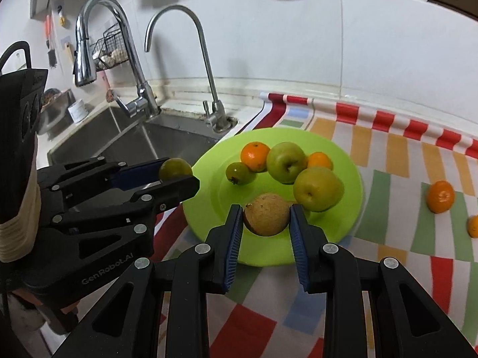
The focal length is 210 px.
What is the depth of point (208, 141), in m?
0.40
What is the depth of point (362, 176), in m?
0.26
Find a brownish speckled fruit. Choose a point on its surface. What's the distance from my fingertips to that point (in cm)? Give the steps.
Where the fingertips would meet: at (267, 211), depth ≈ 12.9 cm
Brownish speckled fruit: at (267, 214), depth ≈ 10.9 cm
Forward = object depth - fingertip depth = 10.9 - 12.9 = -2.0 cm
Right of the fingertips ≈ 0.0 cm
Down from the fingertips ≈ -0.4 cm
Straight-line distance = √(forward² + right² + down²) = √((-2.0)² + 0.0² + (-0.4)²) = 2.0 cm
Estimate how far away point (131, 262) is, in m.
0.07
